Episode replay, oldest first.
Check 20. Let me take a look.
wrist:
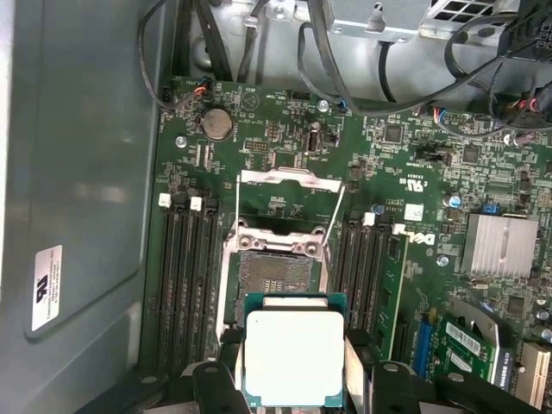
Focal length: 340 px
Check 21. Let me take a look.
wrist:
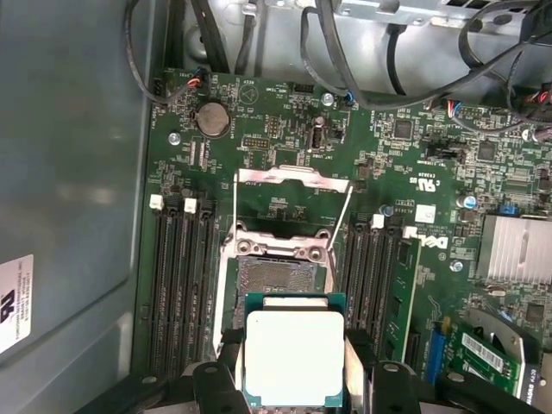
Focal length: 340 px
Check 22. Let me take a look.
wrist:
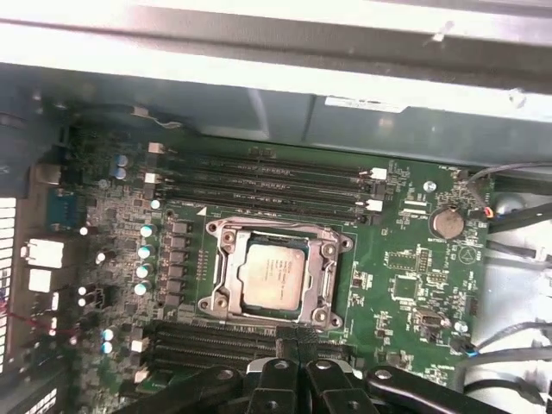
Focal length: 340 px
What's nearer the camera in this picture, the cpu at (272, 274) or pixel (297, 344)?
Pixel (297, 344).
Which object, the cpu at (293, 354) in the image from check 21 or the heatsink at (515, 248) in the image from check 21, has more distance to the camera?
Looks like the heatsink.
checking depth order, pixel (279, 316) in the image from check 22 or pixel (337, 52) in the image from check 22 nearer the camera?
Pixel (337, 52) in the image from check 22 is nearer.
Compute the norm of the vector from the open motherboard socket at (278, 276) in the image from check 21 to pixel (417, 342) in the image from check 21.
Roughly 4.1 inches.
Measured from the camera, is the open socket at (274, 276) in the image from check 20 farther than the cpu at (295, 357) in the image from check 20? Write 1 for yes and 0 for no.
1
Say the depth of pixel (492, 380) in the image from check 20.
It's roughly 7.2 inches from the lens.
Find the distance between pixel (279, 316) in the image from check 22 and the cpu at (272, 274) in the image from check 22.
I'd say 1.3 inches.
